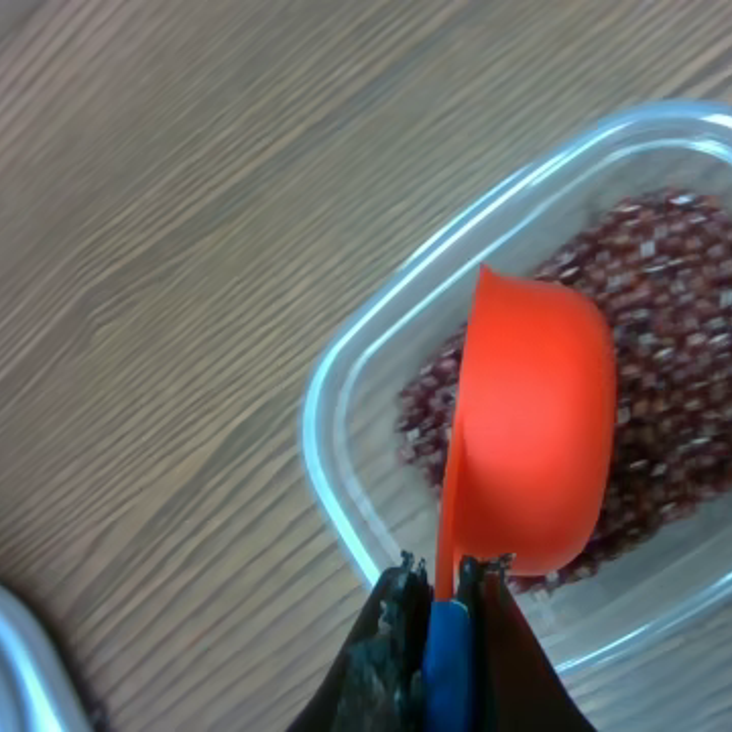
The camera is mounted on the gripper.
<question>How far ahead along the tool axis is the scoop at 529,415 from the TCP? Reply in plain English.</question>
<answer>The along-axis distance from the fingertips to the scoop at 529,415 works out to 27 millimetres.</answer>
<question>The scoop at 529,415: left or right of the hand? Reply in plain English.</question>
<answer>Relative to the gripper, the scoop at 529,415 is on the right.</answer>
